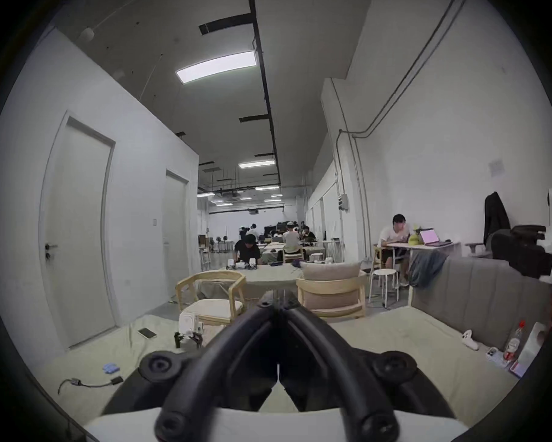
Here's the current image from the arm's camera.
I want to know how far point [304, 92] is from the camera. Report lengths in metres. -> 4.377 m.
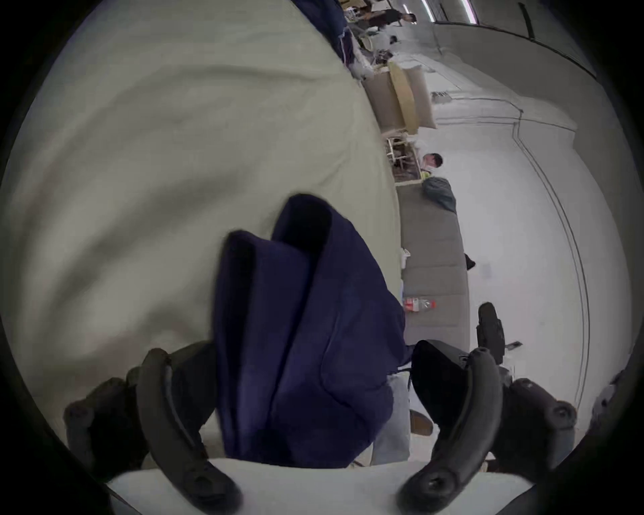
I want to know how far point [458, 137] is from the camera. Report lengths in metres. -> 2.615 m.
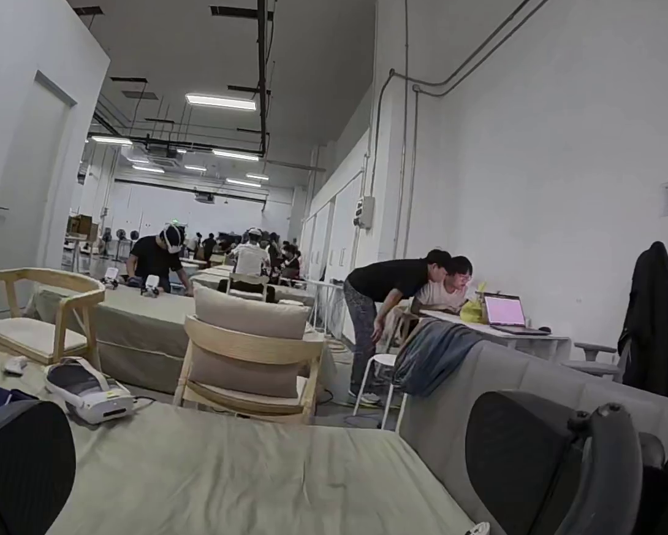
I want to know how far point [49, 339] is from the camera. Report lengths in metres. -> 1.144 m.
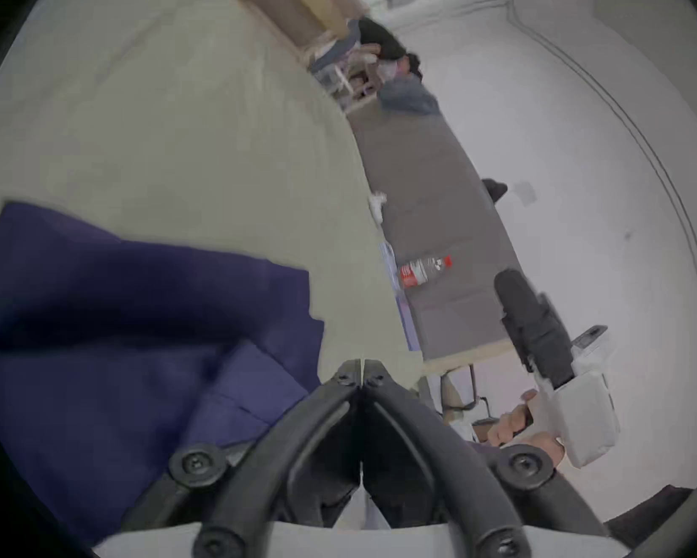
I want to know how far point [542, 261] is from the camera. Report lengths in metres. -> 1.472 m.
